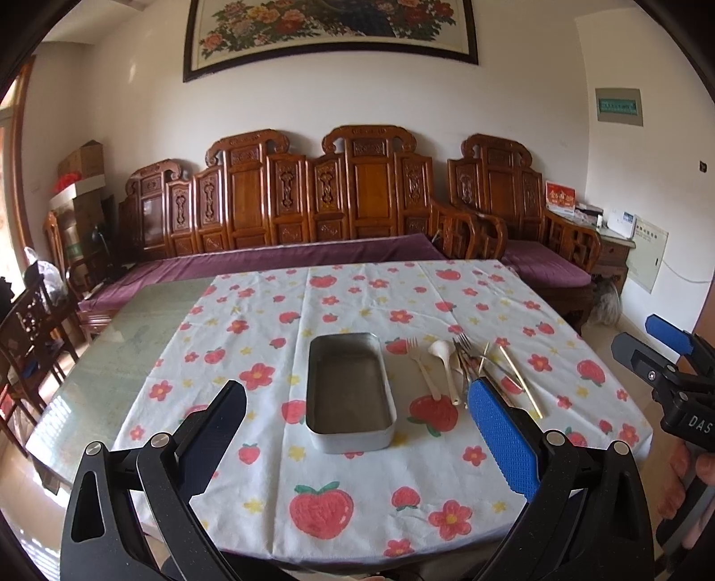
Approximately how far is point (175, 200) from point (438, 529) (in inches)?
75.44

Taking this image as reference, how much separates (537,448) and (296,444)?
0.369 m

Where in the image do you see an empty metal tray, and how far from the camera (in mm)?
(350, 391), 445 mm

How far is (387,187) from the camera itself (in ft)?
4.666

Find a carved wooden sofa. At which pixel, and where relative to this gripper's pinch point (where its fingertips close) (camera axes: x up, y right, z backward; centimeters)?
(313, 210), offset (55.0, -23.9, -131.4)

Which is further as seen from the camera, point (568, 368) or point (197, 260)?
point (197, 260)

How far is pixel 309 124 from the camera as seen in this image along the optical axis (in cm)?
130.0

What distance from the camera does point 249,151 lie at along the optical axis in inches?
51.47

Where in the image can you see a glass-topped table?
(103,358)

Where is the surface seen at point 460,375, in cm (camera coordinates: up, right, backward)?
(-13.0, 18.9, -46.9)

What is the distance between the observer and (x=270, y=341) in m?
0.573

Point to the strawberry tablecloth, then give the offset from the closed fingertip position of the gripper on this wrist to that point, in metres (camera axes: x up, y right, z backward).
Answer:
(358,492), offset (-0.207, 0.002, -0.164)

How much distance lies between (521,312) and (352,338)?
0.462 m

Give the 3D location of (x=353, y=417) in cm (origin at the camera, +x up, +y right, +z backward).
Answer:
(-17.5, -0.5, -39.9)

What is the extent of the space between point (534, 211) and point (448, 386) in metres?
1.622

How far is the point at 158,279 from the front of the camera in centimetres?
115.6

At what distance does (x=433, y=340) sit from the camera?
0.558 m

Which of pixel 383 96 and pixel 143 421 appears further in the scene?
pixel 383 96

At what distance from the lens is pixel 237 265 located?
124.2cm

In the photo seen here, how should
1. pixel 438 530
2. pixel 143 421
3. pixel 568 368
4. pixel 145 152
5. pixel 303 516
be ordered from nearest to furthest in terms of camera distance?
pixel 438 530, pixel 303 516, pixel 143 421, pixel 568 368, pixel 145 152

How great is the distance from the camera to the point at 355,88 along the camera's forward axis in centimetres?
120.7
